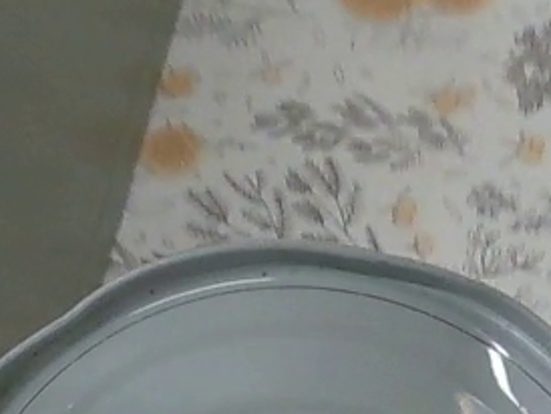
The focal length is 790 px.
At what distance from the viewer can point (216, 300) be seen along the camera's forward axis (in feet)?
0.243

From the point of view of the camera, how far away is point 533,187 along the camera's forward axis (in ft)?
1.220

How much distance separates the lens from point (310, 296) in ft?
0.241

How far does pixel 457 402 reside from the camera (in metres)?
0.073

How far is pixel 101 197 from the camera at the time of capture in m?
0.357

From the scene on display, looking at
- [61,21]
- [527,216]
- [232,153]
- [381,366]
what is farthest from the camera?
[232,153]

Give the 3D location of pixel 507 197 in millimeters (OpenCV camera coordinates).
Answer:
(110, -4, 371)

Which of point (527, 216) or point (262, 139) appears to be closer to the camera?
point (527, 216)

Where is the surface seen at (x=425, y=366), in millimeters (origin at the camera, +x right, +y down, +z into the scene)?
(14, 15, 73)

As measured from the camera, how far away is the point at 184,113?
1.324 feet

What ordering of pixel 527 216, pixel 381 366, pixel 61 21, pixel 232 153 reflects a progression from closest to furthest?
pixel 381 366 < pixel 61 21 < pixel 527 216 < pixel 232 153

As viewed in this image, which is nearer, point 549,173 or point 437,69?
point 549,173

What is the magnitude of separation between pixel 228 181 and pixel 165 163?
0.110 feet

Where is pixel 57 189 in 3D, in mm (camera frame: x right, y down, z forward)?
(-86, -7, 311)

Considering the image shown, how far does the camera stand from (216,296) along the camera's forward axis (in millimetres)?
74

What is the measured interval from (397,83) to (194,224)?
0.409ft

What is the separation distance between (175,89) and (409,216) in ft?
0.450

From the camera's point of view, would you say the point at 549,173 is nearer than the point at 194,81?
Yes

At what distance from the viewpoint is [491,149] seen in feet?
1.249

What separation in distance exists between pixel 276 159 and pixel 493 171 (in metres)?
0.105

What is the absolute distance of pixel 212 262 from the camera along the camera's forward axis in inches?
2.95

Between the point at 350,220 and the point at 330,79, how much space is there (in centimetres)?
7.7
